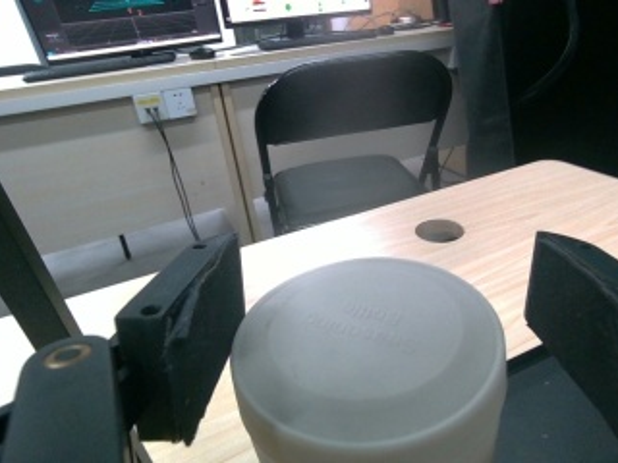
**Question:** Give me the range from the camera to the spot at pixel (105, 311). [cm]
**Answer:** approx. 40.2 centimeters

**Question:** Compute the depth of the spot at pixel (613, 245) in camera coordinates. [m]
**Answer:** approx. 0.374 meters

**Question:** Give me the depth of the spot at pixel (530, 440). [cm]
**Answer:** approx. 21.3 centimeters

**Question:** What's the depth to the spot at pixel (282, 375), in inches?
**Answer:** approx. 3.1 inches

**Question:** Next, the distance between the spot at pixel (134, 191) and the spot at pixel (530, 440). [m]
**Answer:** approx. 1.382 meters

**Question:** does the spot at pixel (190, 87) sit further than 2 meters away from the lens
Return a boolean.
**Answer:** false

